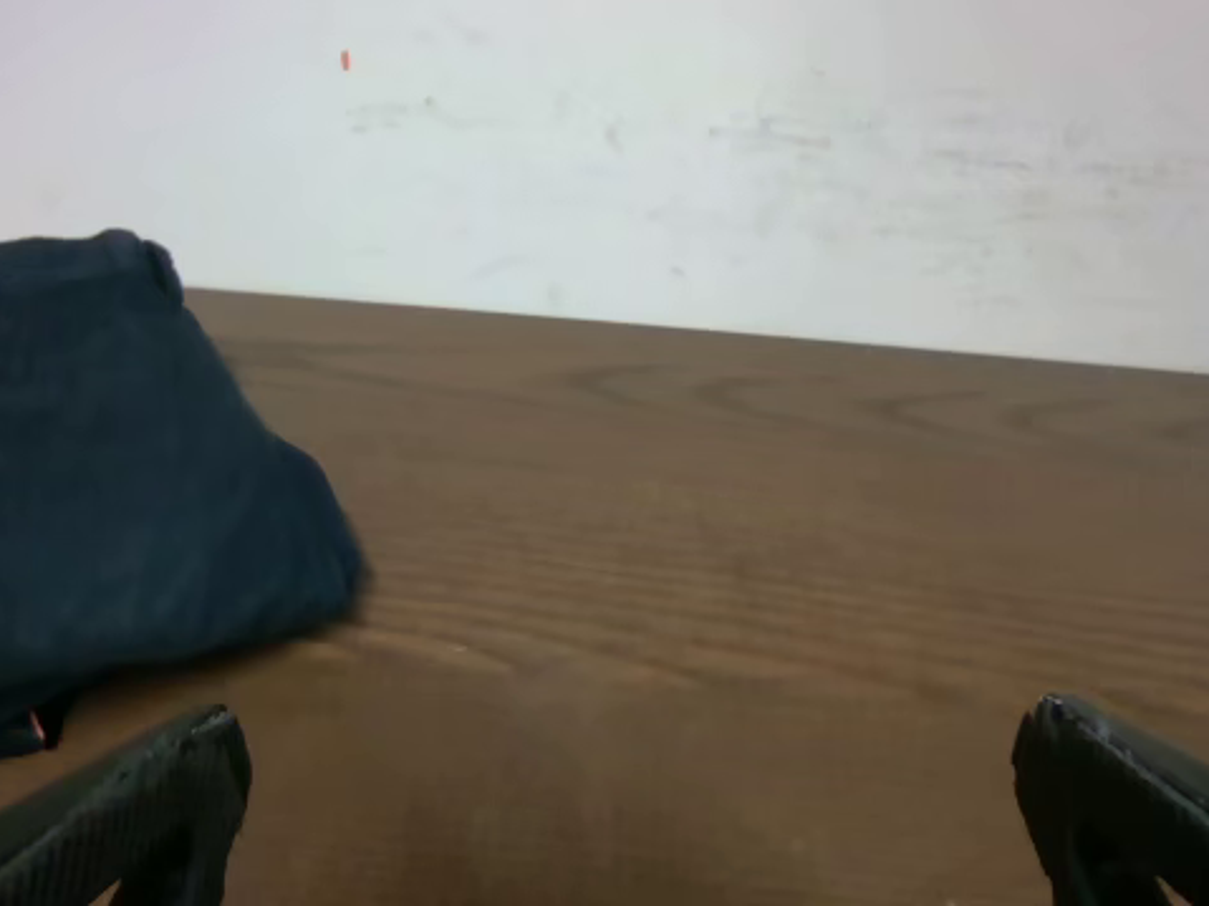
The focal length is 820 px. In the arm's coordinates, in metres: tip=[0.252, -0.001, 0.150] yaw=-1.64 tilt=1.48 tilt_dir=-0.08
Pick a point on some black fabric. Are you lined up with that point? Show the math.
Black fabric: pixel (82, 528)
Where the gripper would land if lowered vertically: below the image
Error right in the image ≈ -0.166 m
Error up in the image ≈ 0.144 m
Image right, in the arm's axes = (cos(yaw), sin(yaw)) = (cos(-1.64), sin(-1.64)) = (-0.069, -0.998)
Image up, in the arm's axes = (-sin(yaw), cos(yaw)) = (0.998, -0.069)
Move = error right * image right + error up * image up = -0.166 * (-0.069, -0.998) + 0.144 * (0.998, -0.069) = (0.155, 0.156) m
Target = tip + move = (0.252, -0.001) + (0.155, 0.156) = (0.407, 0.155) m
Length of the move = sqrt(0.155^2 + 0.156^2) = 0.220 m
Lined up (within 0.02 m)? 0.220 >= 0.02, so no
